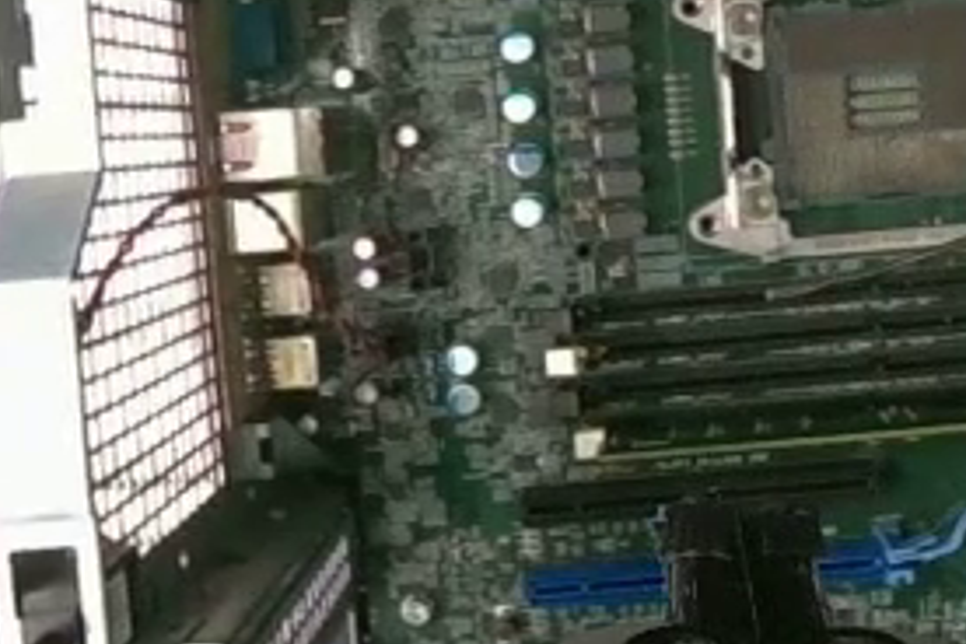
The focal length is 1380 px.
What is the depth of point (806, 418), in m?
0.351
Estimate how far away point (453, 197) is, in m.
0.351
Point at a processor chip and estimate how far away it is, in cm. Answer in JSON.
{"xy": [883, 89], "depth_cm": 35.2}
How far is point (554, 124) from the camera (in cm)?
35.1
